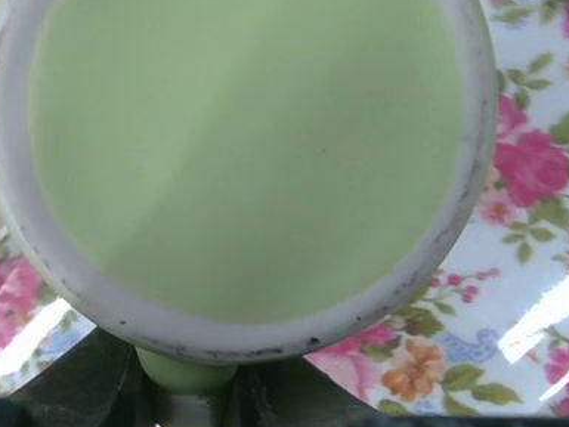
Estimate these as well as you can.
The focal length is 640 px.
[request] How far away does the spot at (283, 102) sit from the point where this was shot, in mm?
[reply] About 69 mm
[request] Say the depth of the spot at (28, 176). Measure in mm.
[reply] About 68 mm
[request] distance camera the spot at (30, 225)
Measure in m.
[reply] About 0.068 m
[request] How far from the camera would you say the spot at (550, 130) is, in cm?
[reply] About 23.3 cm
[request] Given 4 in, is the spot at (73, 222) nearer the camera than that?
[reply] Yes
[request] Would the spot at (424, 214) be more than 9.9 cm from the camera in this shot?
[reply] No
